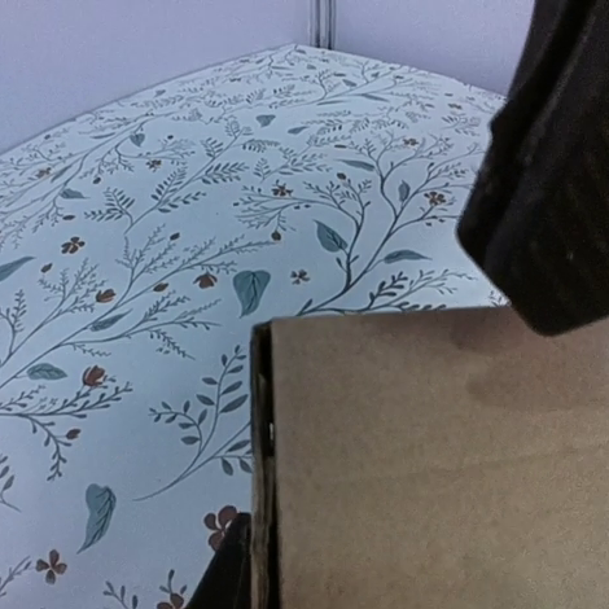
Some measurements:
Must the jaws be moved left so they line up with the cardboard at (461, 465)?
nope
